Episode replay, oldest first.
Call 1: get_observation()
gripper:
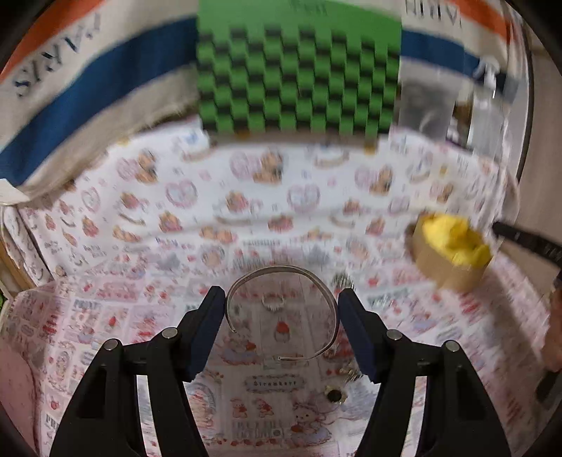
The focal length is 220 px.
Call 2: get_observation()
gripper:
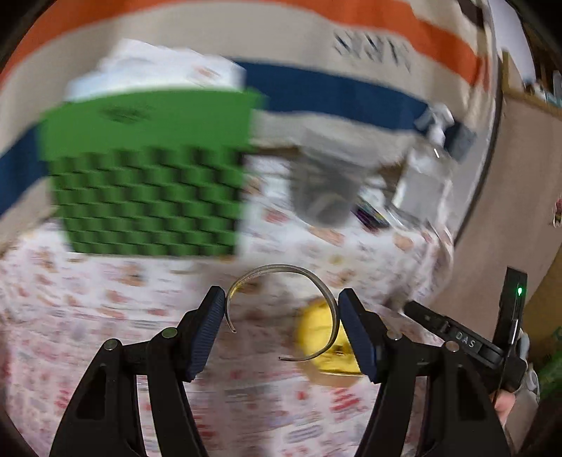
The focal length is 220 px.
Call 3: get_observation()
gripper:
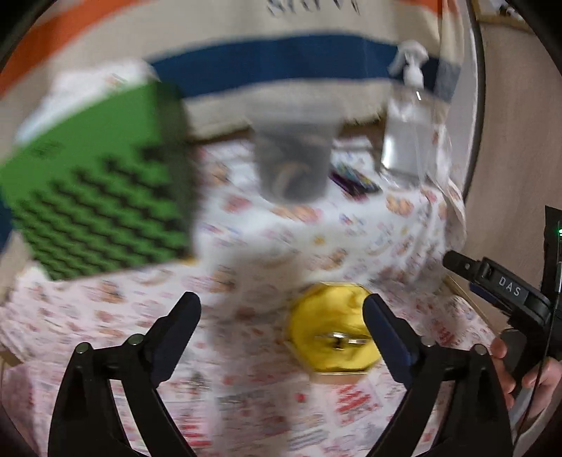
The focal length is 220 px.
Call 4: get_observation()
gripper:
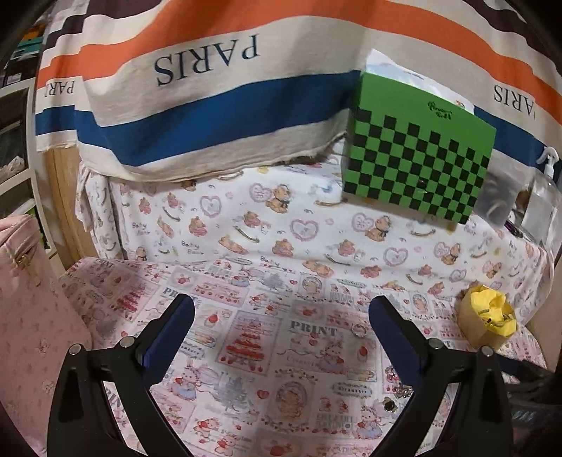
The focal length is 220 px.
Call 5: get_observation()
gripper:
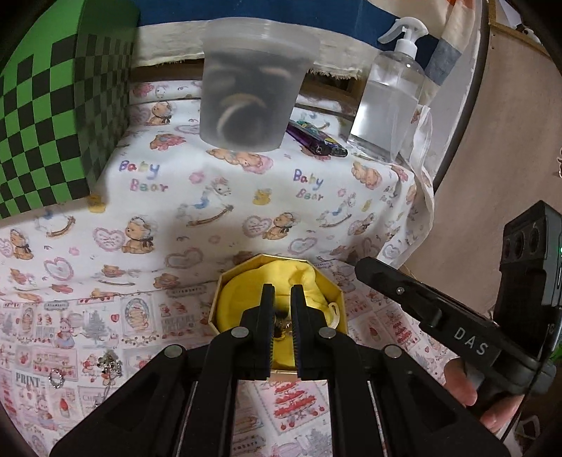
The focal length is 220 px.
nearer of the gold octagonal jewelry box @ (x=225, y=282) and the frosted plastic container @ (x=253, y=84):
The frosted plastic container.
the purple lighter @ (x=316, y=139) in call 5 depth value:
19.3 cm.
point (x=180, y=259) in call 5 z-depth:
18.1 cm.
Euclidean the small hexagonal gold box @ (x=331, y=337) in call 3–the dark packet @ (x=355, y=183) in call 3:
18.4 cm.
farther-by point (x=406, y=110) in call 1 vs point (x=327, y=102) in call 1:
6.9 cm.
